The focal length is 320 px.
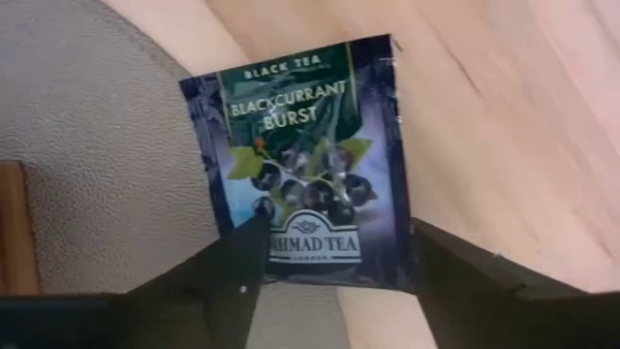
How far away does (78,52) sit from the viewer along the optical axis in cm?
9.6

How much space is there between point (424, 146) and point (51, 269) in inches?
5.33

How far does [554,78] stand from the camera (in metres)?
0.10

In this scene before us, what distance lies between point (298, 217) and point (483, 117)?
6.8 centimetres

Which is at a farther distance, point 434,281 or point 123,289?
point 123,289

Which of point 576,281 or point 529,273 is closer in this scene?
point 529,273

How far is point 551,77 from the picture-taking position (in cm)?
10.0

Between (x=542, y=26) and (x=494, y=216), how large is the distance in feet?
0.20

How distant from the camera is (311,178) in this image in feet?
0.29

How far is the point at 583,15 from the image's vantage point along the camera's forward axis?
0.10 metres

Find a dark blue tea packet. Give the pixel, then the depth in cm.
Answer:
(309, 166), 8.7 cm

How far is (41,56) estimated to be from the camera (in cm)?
9.6

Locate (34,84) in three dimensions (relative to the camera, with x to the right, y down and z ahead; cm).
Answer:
(-8.6, -2.9, 9.7)

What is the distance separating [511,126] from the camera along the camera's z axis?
102 millimetres

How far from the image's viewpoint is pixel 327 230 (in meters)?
0.09

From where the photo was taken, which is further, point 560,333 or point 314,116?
point 314,116

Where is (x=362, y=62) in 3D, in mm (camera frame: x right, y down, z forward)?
(14, -29, 79)

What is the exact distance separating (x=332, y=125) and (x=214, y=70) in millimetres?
43
